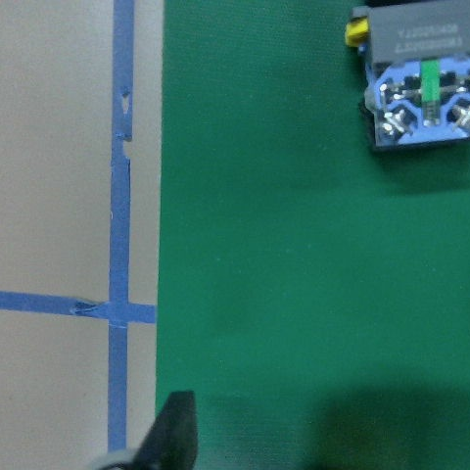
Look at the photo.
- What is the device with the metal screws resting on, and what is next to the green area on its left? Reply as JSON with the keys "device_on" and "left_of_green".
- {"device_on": "green mat", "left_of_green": "pale surface with blue tape"}
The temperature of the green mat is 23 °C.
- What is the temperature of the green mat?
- 23 °C
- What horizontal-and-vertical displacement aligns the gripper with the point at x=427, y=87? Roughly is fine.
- Right by 3 centimeters, up by 10 centimeters.
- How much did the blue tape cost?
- Can't tell from the photo.
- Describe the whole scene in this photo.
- A green mat covers most of a surface, with a pale area to its left marked by crossing strips of blue tape. At the top right sits a small grey and blue device with metal screws, a green strip and a yellow part. Blurry dark shapes show along the bottom edge.
